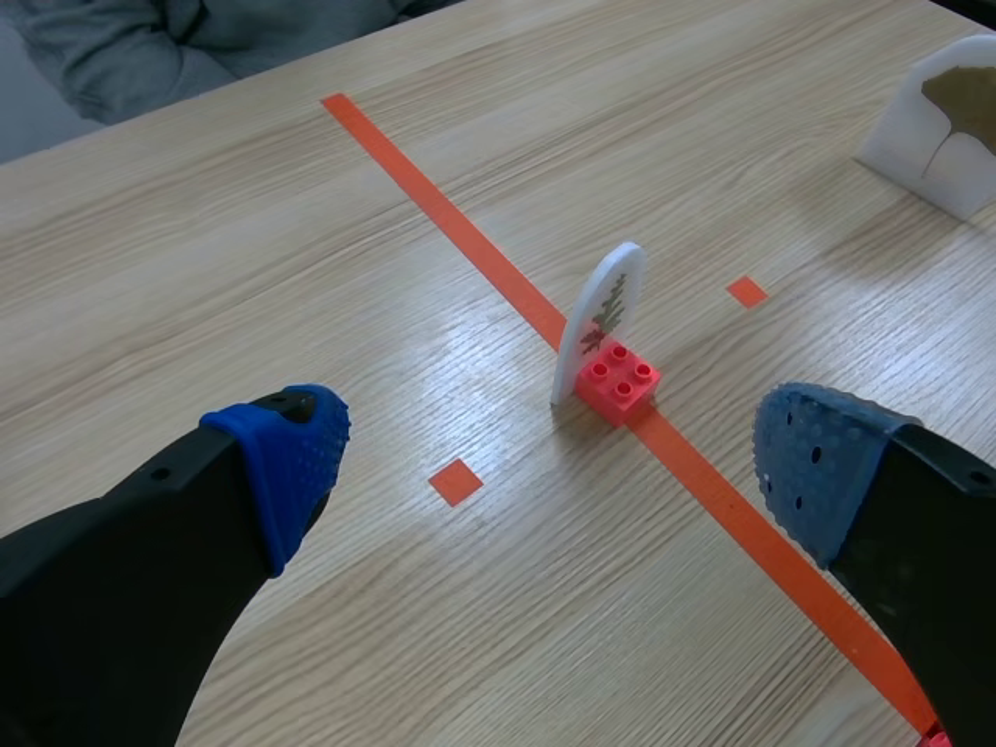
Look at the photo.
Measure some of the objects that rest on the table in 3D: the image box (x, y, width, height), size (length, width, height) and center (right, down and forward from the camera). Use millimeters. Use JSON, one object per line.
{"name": "white oval plastic piece", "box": [551, 243, 95, 162], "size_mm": [54, 10, 93], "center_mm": [47, -19, 299]}
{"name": "red toy brick", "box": [574, 342, 87, 84], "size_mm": [35, 35, 25], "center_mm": [62, 8, 322]}

